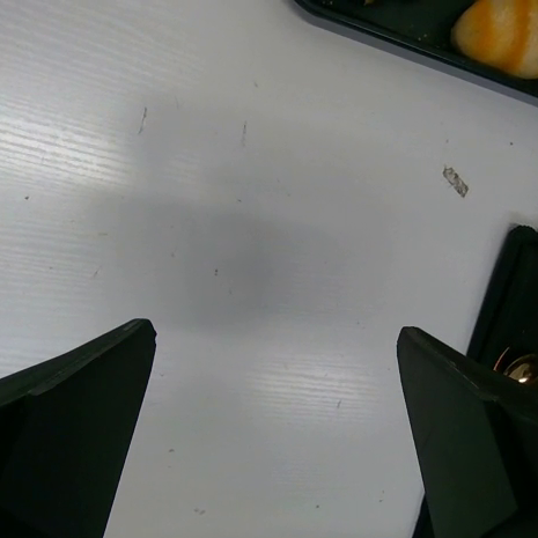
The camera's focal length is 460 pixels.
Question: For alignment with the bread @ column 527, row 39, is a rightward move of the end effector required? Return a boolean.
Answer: True

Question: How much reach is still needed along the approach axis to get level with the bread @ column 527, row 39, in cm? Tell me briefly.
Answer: 24.9 cm from the fingertips.

